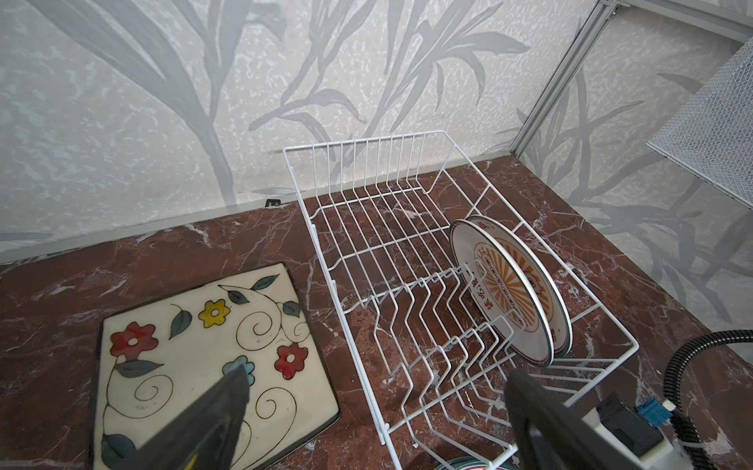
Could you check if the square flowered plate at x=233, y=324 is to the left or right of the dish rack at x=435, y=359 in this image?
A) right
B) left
B
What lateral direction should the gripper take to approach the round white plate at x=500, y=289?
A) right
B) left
A
